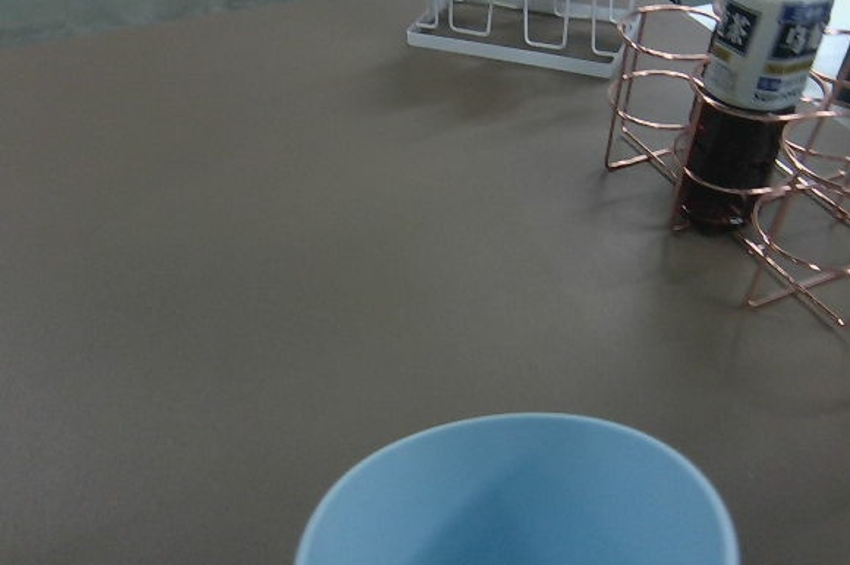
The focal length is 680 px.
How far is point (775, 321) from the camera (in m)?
0.448
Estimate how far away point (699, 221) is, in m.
0.499
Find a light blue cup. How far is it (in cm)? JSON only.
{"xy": [610, 551], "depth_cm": 19.4}
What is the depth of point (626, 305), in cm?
46.2
